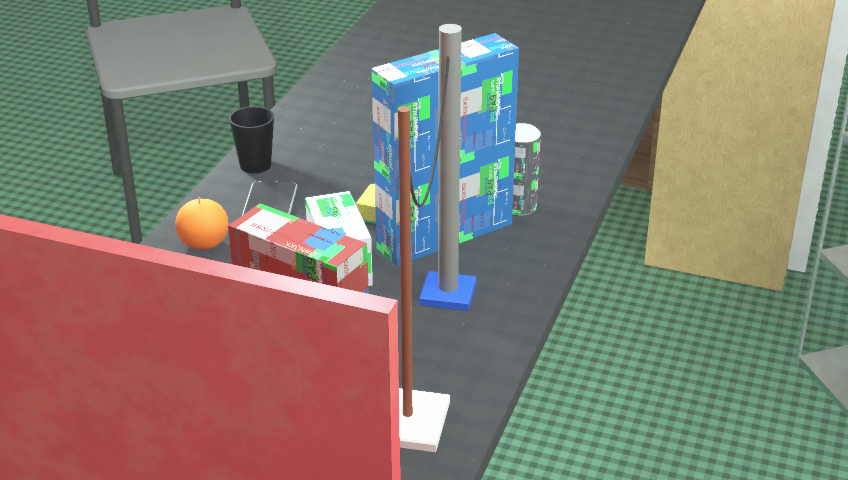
Give me the range from the camera to the box at (477, 143). I need it in meters.
Answer: about 1.86m
Let me know the depth of the spot at pixel (443, 409). I need it in meters.
Answer: about 1.61m
Between the spot at pixel (215, 143) and the cup at (253, 137), what's closest to the camera?
Answer: the cup at (253, 137)
please estimate depth for the can at (526, 169)
I need it in meters.
Answer: about 1.95m
I need the actual distance from the cup at (253, 137) to the can at (526, 169), not the on-screen one. I need it in meters.
Answer: about 0.43m
Give me the depth of the spot at pixel (653, 340). I need it in meters.
Answer: about 3.15m
How far off is the spot at pixel (414, 143) from whoever took this picture (meters)?
Answer: about 1.79m
